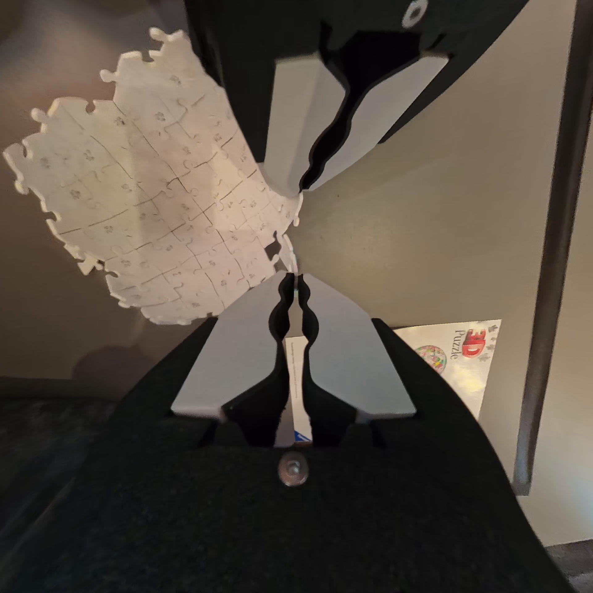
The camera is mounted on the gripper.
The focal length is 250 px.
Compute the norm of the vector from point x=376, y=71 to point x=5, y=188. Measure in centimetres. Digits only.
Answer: 26.9
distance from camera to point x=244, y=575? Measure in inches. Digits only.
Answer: 1.5
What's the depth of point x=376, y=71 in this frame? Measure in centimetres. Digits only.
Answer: 8.1
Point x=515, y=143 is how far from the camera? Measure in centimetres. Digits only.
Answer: 19.0
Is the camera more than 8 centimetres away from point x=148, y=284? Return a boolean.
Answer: True
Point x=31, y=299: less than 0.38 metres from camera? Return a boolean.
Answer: True
